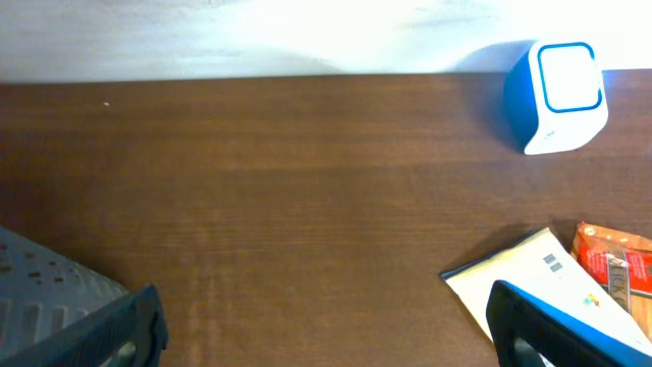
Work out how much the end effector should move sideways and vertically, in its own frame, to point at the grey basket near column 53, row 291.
Left: 18.2 centimeters, down: 8.7 centimeters.
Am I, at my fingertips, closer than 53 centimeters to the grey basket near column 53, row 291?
Yes.
